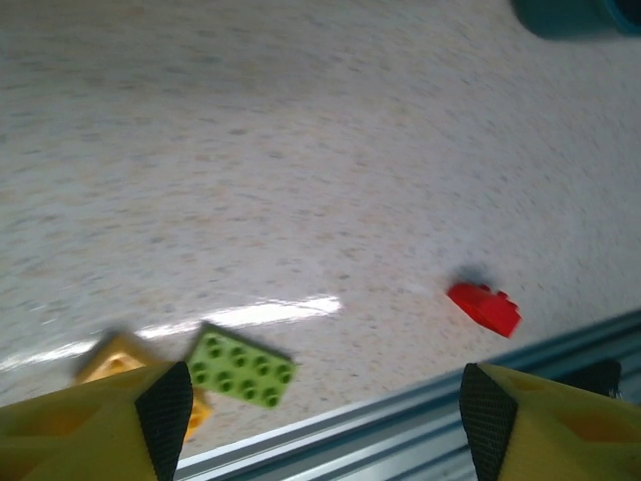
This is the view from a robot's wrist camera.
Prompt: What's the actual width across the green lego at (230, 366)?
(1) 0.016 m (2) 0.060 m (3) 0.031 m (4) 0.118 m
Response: (3) 0.031 m

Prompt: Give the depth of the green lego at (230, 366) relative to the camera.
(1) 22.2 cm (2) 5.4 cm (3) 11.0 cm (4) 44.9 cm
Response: (1) 22.2 cm

